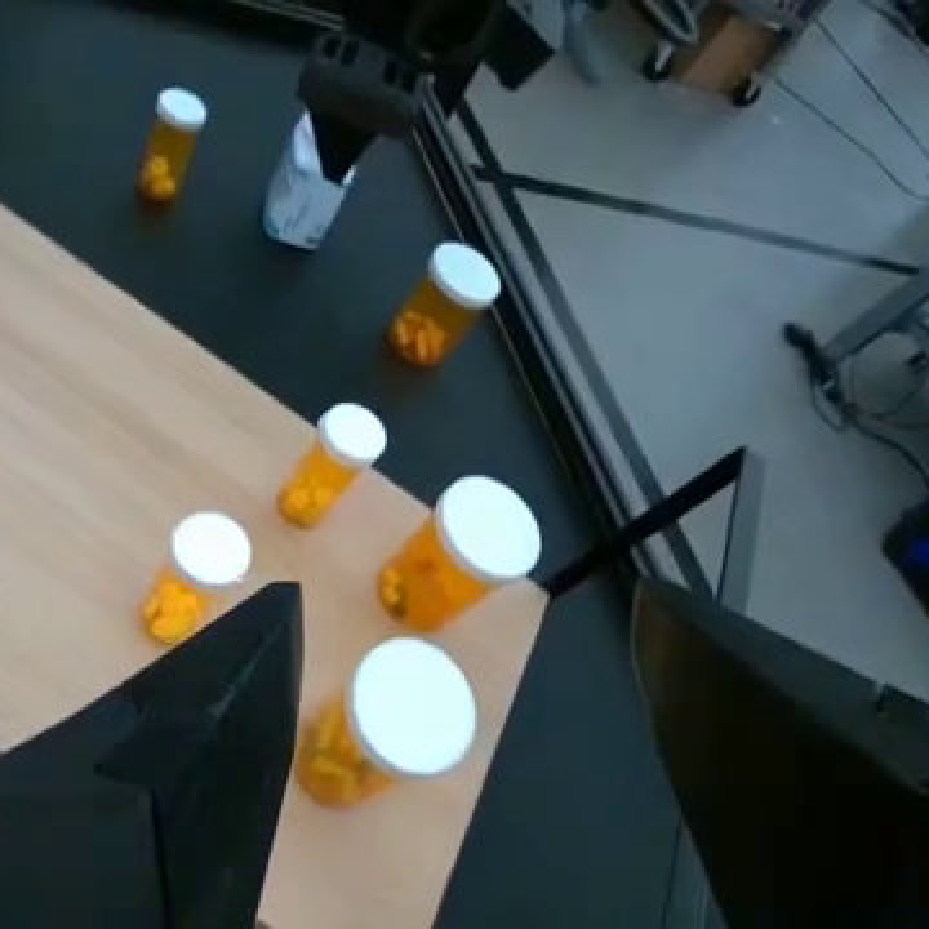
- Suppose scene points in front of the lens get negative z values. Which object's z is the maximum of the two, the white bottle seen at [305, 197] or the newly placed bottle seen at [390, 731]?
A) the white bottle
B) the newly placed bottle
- B) the newly placed bottle
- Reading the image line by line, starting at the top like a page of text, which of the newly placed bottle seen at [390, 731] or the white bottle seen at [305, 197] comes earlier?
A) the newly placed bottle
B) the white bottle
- B) the white bottle
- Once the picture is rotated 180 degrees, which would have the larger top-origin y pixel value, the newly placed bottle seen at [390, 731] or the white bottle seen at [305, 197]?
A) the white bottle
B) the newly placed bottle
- A) the white bottle
